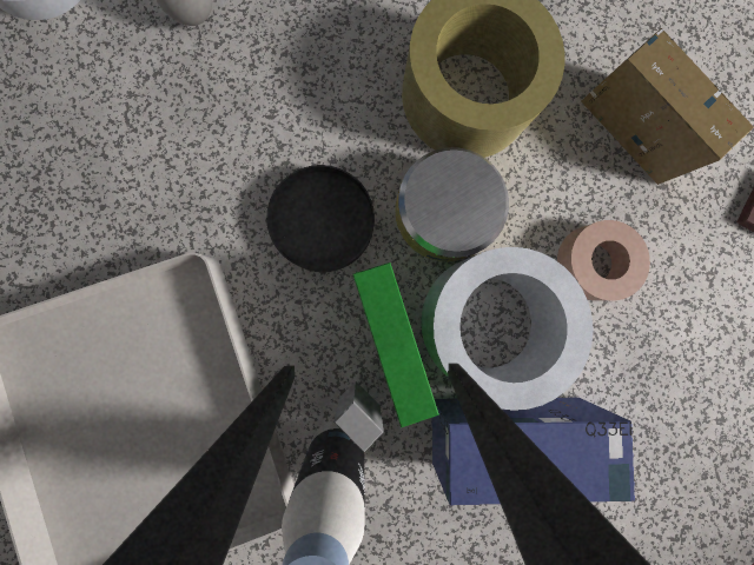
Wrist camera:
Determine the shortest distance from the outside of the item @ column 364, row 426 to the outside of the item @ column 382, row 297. 1 centimeter
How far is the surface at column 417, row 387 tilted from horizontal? 0 deg
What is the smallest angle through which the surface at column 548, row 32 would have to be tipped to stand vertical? 90 deg
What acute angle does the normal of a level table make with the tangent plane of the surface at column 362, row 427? 90 deg
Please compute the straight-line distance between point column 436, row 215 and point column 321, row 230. 10 centimeters
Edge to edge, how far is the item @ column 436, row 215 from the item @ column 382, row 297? 3 centimeters
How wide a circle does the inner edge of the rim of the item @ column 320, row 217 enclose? 8 centimeters
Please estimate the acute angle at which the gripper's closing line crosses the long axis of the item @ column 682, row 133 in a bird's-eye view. 49 deg
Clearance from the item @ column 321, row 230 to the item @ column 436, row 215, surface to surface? 2 centimeters
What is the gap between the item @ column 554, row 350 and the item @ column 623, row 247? 2 centimeters
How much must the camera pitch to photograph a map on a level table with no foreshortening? 4 deg
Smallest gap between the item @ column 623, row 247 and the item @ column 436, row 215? 6 centimeters
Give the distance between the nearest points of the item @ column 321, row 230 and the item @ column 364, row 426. 9 centimeters
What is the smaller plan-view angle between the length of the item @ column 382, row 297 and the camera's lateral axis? 72 deg
